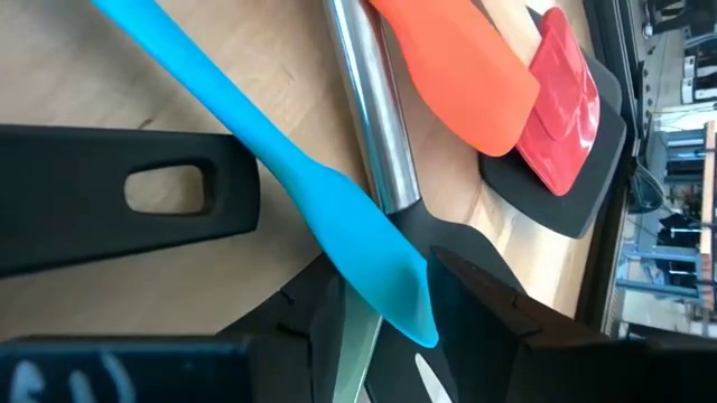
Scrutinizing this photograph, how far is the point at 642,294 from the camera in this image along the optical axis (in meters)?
2.994

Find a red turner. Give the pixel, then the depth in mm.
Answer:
(566, 106), 182 mm

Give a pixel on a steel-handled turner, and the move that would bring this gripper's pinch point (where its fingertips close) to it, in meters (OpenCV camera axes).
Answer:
(364,106), offset (-0.008, -0.047, 0.002)

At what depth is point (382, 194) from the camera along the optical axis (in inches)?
4.65

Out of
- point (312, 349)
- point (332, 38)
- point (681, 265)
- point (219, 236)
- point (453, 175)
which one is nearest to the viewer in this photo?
point (312, 349)

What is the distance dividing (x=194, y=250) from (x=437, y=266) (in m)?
0.061

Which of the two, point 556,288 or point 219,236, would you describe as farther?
point 556,288

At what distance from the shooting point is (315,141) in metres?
0.110

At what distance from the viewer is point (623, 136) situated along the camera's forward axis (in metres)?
0.235

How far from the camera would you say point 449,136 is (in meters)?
0.163

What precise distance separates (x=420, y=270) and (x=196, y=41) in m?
0.081

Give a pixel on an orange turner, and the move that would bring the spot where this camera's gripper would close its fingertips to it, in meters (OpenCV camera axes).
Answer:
(459, 73), offset (0.021, -0.058, 0.004)

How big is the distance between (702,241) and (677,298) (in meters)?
0.557

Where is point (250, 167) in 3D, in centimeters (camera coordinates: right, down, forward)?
(-2.6, -0.8, 8.6)

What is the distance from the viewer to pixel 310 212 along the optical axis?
0.084 metres

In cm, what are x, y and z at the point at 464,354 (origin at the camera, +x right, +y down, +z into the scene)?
(2.4, 3.4, 8.1)

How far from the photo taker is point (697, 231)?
247.4 centimetres

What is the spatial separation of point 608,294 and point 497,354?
312mm

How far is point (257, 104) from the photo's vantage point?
0.097 meters

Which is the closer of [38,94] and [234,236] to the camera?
[38,94]

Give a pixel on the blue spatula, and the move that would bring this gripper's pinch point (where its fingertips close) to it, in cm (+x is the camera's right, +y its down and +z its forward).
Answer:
[353, 233], offset (-1.2, -1.0, -2.0)
